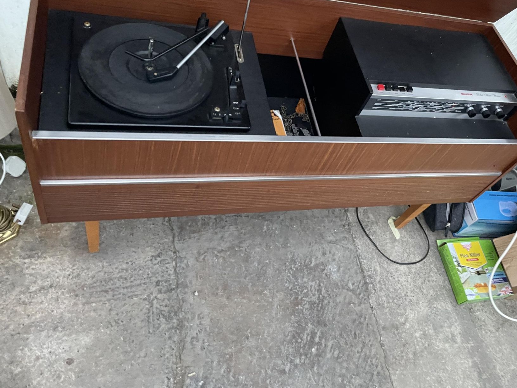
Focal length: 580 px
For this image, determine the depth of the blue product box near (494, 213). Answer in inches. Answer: about 65 inches
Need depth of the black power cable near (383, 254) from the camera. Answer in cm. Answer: about 158 centimetres
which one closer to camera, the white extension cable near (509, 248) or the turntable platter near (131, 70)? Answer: the turntable platter
